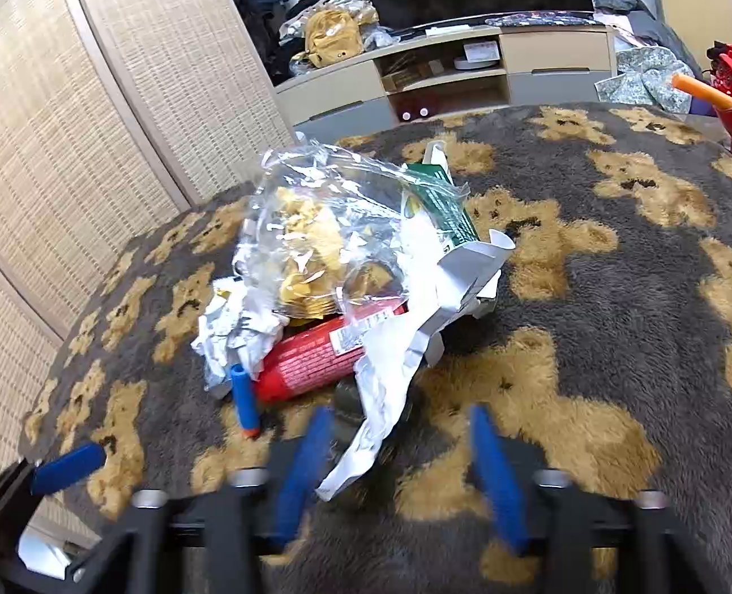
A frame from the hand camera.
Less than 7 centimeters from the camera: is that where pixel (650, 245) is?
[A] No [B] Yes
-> A
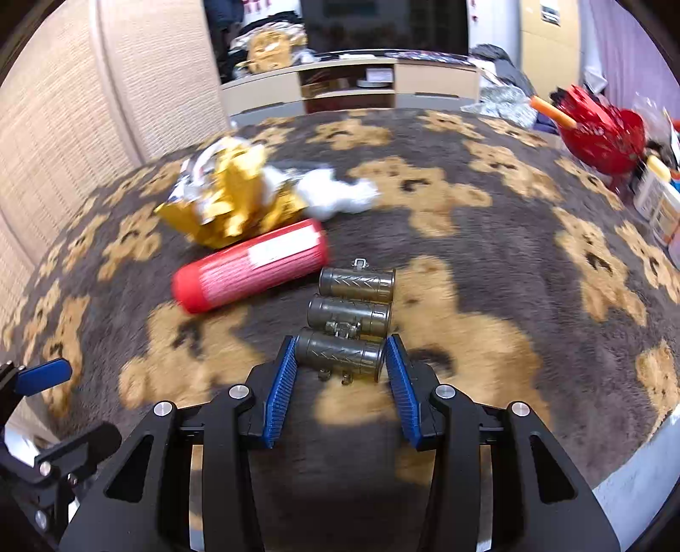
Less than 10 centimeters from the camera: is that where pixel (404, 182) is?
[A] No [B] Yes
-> A
